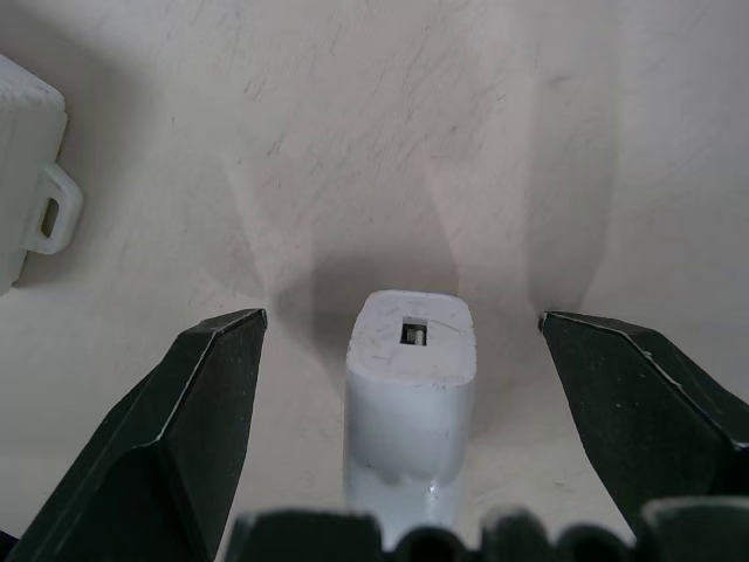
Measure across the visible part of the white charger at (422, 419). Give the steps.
True size ≈ 2.2 cm
Edge pixels: (345, 416), (470, 422)
Size in the image = sqrt((470 - 345)^2 + (422 - 416)^2) = 125 px
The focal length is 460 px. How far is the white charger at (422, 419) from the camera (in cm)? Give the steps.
Depth = focal length * true size / size in the image = 460 * 2.2 / 125 = 8.1 cm
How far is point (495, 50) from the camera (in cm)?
8.5
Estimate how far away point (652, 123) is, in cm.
8.6
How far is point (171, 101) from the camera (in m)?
0.095
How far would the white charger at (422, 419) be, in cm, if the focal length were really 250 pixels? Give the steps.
Depth = focal length * true size / size in the image = 250 * 2.2 / 125 = 4.4 cm
